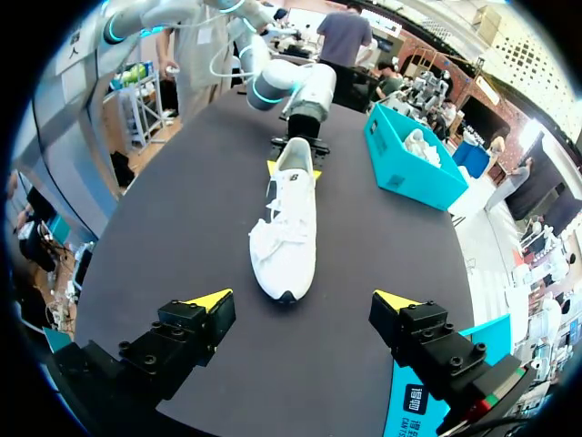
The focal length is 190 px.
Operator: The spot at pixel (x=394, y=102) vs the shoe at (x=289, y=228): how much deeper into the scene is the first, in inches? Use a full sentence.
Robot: The depth gap between the shoe at (x=289, y=228) and the farther spot at pixel (x=394, y=102) is 125.3 in.
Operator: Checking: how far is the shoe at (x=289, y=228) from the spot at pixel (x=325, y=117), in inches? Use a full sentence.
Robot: The direct distance between the shoe at (x=289, y=228) and the spot at pixel (x=325, y=117) works out to 12.0 in.
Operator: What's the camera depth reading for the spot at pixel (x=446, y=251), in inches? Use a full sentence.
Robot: In camera coordinates, the spot at pixel (x=446, y=251) has a depth of 17.5 in.
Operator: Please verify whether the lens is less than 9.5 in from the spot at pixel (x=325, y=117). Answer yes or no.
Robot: no
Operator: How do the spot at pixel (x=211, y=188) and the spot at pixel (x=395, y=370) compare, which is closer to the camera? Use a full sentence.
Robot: Weighing the spot at pixel (x=211, y=188) against the spot at pixel (x=395, y=370) for camera distance, the nearer is the spot at pixel (x=395, y=370).
